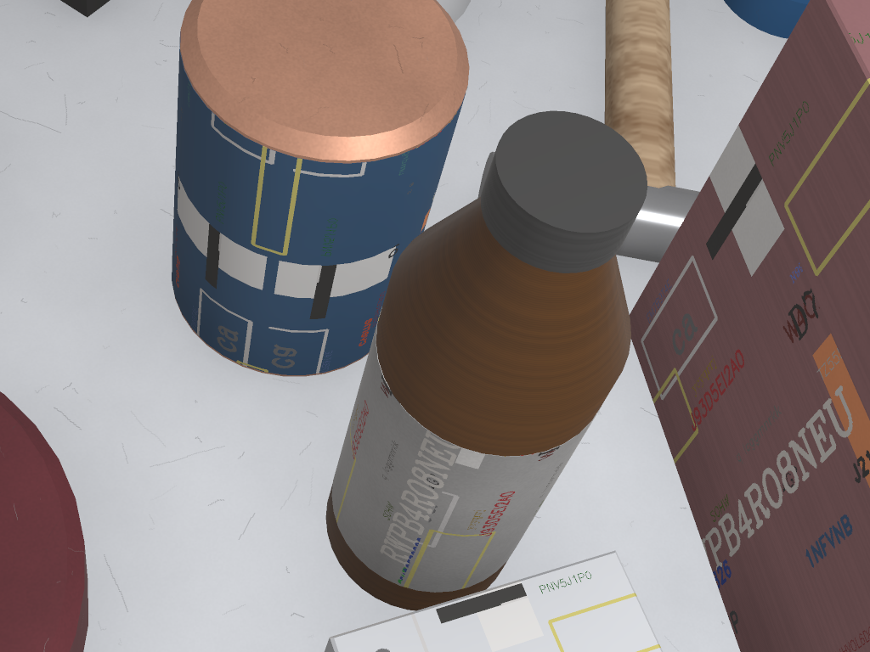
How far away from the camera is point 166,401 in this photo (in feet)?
1.247

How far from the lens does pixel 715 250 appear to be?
365mm

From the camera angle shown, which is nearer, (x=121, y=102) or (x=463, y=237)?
(x=463, y=237)

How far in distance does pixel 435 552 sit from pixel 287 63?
12.8 centimetres

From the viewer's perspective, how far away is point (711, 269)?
0.368 meters

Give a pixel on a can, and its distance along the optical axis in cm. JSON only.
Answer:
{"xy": [306, 169], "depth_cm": 30.8}

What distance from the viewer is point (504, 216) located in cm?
24.1

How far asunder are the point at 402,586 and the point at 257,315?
0.086 metres

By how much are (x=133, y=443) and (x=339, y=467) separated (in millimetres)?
67

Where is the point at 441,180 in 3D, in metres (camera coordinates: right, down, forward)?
(0.002, -0.051, 0.448)

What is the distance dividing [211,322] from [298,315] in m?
0.032

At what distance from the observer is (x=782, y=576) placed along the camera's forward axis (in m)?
0.344

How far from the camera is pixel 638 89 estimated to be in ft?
1.497

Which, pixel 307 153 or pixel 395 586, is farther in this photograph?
pixel 395 586

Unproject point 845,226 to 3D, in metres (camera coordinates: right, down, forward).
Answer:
(0.098, -0.024, 0.304)

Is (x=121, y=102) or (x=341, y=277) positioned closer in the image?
(x=341, y=277)

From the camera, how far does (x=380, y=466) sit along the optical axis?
30.8 centimetres

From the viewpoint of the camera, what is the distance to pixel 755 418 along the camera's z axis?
35.1cm
